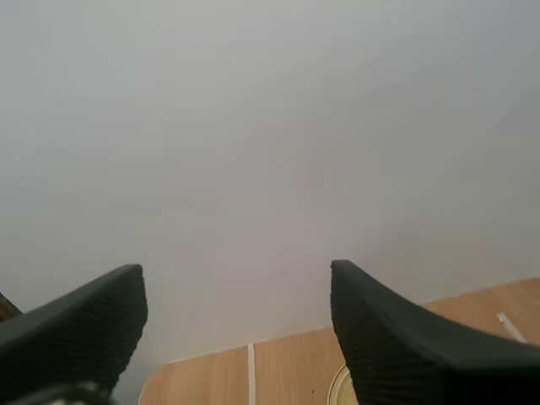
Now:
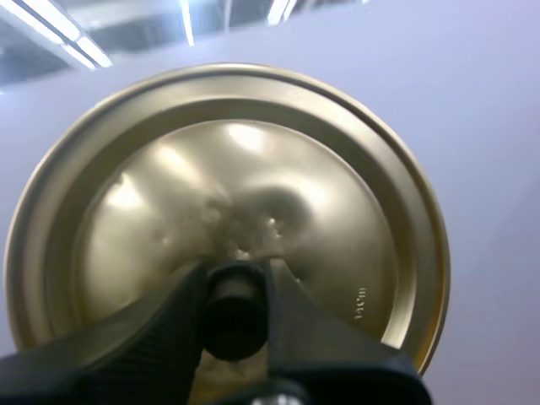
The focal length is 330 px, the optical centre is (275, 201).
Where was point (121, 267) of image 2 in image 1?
out of view
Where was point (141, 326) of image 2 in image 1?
on the gripper
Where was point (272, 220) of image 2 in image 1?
out of view
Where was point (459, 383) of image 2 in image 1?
[483, 212]
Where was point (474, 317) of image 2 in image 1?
[521, 143]
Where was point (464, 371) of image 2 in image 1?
[492, 201]
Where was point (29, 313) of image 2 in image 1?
out of view
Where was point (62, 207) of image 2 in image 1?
out of view
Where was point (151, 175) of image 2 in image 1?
out of view
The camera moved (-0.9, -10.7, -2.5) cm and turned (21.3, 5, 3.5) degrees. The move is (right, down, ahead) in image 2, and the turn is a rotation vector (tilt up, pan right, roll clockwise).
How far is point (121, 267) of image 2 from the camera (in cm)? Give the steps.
Match in image 1: out of view, so can't triangulate
Estimated depth: about 14.0 cm
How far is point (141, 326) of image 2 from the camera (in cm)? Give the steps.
Match in image 1: it moves with the camera, so can't triangulate
Estimated depth: about 7.5 cm
